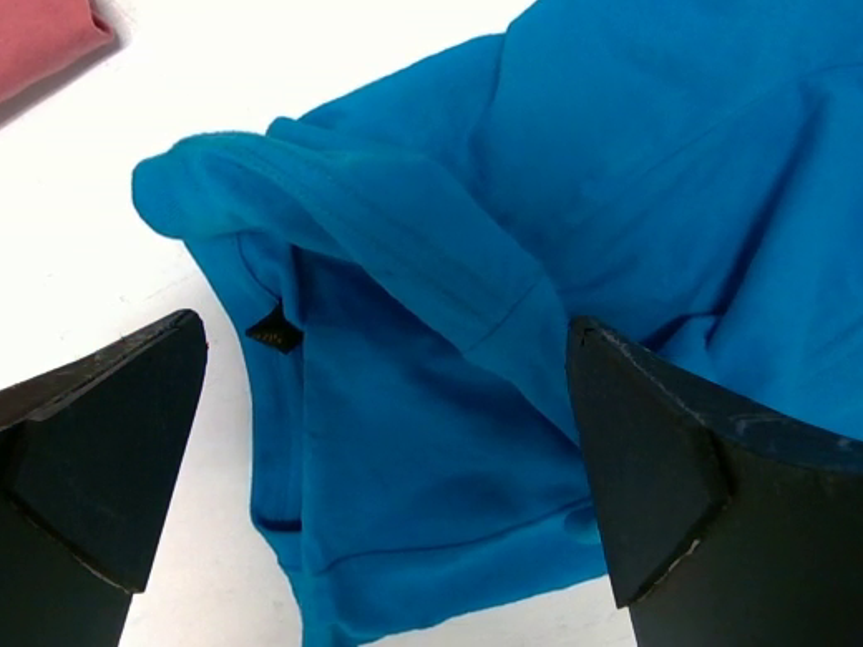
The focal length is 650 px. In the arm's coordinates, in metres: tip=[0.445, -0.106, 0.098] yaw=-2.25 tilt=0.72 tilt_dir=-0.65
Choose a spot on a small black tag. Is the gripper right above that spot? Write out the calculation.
Small black tag: at (276, 332)
Going straight down, the gripper lands at: (388, 302)
Gap right in the picture: about -0.042 m
Gap up in the picture: about -0.023 m
Picture right, in the arm's axes = (cos(yaw), sin(yaw)) = (cos(-2.25), sin(-2.25)) = (-0.628, -0.778)
Picture up, in the arm's axes = (-sin(yaw), cos(yaw)) = (0.778, -0.628)
Move = gap right * picture right + gap up * picture up = -0.042 * (-0.628, -0.778) + (-0.023) * (0.778, -0.628) = (0.008, 0.047) m
Goal = tip + move = (0.445, -0.106) + (0.008, 0.047) = (0.453, -0.059) m
Length of the move = sqrt(0.008^2 + 0.047^2) = 0.048 m
Lined up (within 0.02 m)? 0.048 >= 0.02, so no
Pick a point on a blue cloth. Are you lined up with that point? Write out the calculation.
Blue cloth: at (692, 156)
Going straight down, the gripper lands at: (388, 302)
Gap right in the picture: about 0.092 m
Gap up in the picture: about 0.039 m
Picture right, in the arm's axes = (cos(yaw), sin(yaw)) = (cos(-2.25), sin(-2.25)) = (-0.628, -0.778)
Picture up, in the arm's axes = (-sin(yaw), cos(yaw)) = (0.778, -0.628)
Move = gap right * picture right + gap up * picture up = 0.092 * (-0.628, -0.778) + 0.039 * (0.778, -0.628) = (-0.027, -0.096) m
Goal = tip + move = (0.445, -0.106) + (-0.027, -0.096) = (0.418, -0.202) m
Length of the move = sqrt((-0.027)^2 + (-0.096)^2) = 0.100 m
Lined up (within 0.02 m)? 0.100 >= 0.02, so no
